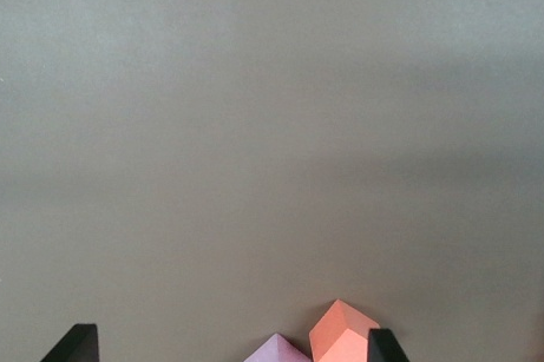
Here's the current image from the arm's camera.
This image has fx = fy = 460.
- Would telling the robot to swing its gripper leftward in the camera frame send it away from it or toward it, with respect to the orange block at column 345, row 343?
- away from it
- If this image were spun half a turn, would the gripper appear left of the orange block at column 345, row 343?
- no
